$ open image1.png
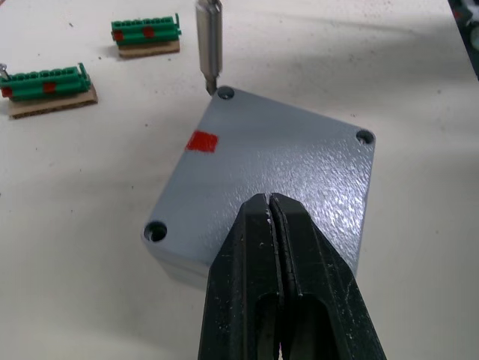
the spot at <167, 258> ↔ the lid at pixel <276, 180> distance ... 47 mm
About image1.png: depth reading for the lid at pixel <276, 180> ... 110 mm
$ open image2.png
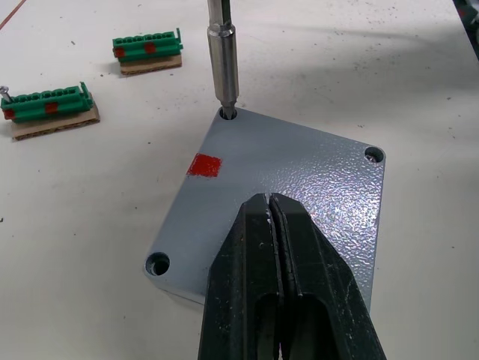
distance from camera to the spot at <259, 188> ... 109 mm
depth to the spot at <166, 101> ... 204 mm
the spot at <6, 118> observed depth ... 173 mm
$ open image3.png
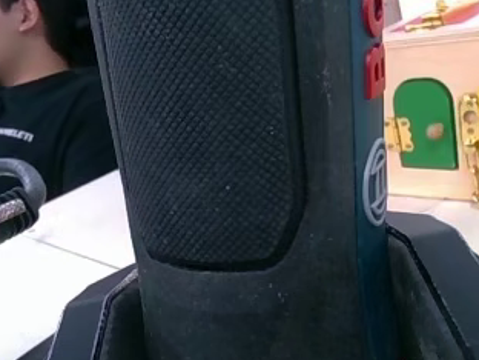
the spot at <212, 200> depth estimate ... 68 mm
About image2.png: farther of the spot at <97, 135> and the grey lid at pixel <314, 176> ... the spot at <97, 135>
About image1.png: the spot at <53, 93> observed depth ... 183 mm
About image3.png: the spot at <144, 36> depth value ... 66 mm
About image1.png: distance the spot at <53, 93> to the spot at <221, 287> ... 183 mm
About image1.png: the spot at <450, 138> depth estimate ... 203 mm
